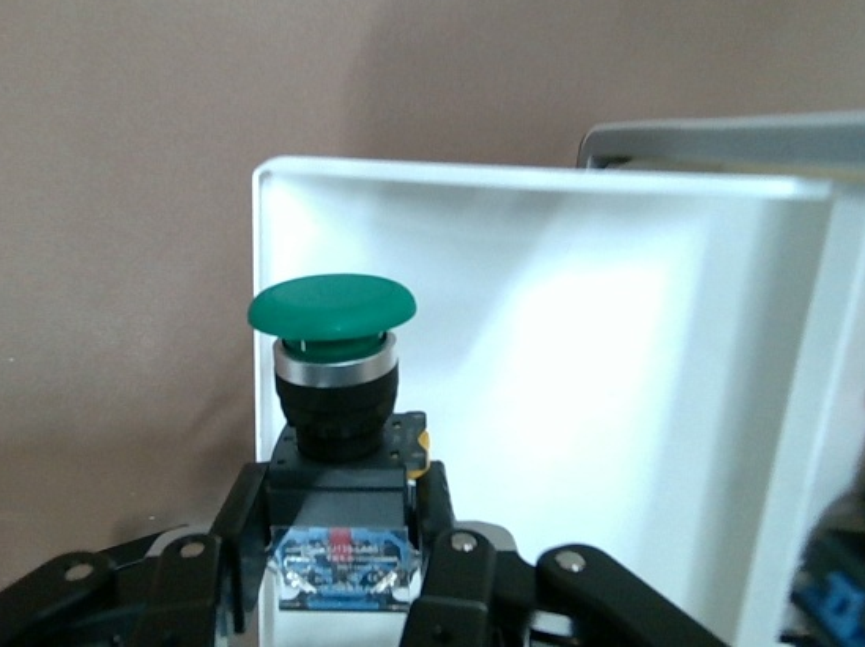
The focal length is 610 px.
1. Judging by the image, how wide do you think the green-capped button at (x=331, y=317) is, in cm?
3.8 cm
